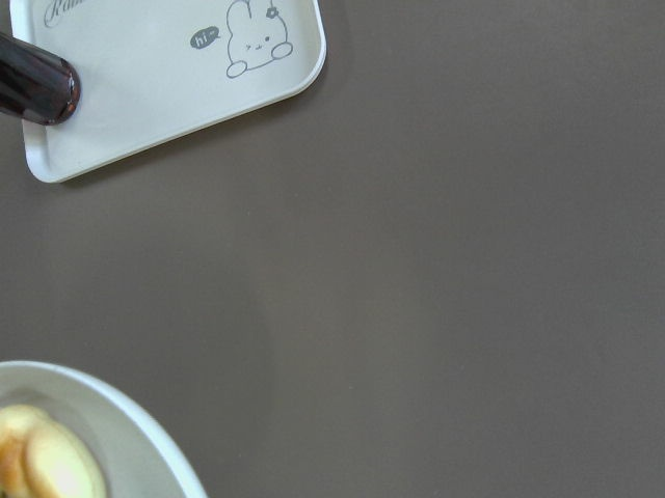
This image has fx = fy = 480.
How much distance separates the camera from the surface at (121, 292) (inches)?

about 16.0in

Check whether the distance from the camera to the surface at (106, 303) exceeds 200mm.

yes

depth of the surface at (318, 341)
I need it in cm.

about 33.9cm

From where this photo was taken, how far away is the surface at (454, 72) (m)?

about 0.321m

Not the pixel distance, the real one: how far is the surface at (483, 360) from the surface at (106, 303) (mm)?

about 310mm

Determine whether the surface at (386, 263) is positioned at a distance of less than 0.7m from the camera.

yes

